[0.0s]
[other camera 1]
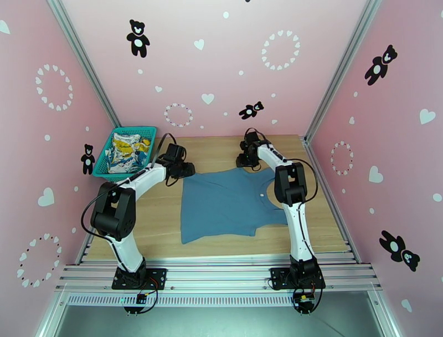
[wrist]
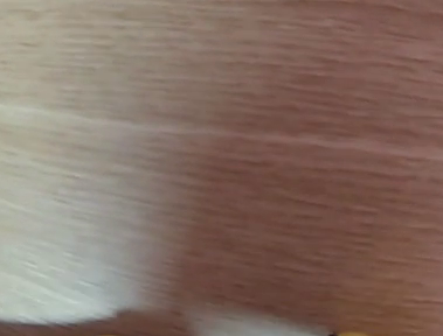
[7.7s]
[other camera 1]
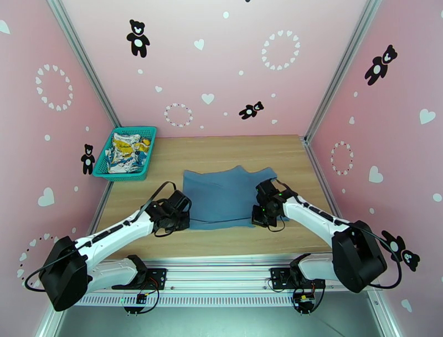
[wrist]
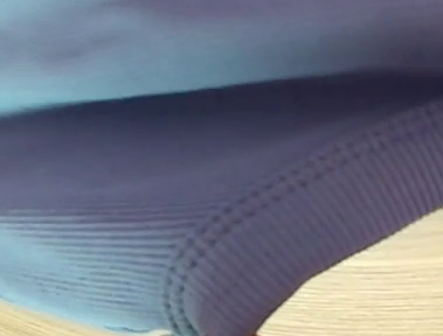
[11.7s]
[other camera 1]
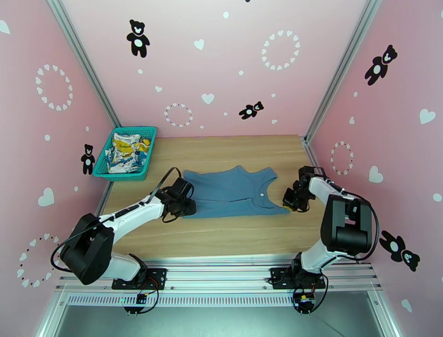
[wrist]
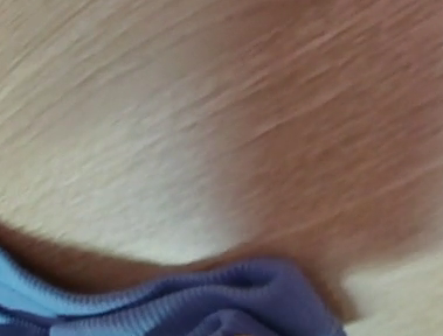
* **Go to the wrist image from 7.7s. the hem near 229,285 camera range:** 9.2 centimeters.
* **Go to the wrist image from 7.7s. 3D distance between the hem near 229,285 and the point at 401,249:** 5.2 centimeters.
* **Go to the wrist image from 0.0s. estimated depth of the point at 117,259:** 10.4 centimeters.
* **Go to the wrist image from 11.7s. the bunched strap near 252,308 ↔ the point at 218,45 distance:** 5.6 centimeters.
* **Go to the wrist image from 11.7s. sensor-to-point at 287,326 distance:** 10.3 centimeters.
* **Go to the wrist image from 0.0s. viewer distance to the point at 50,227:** 10.6 centimeters.
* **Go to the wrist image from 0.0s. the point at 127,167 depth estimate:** 9.8 centimeters.
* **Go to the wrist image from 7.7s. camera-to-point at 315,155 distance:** 9.6 centimeters.
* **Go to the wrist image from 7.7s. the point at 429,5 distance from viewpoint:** 8.0 centimeters.
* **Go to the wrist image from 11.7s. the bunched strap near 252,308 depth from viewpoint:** 10.3 centimeters.
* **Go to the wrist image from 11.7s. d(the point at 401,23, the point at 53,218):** 8.7 centimeters.
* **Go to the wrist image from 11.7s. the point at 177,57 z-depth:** 8.2 centimeters.
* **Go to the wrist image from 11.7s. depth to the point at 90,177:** 10.1 centimeters.
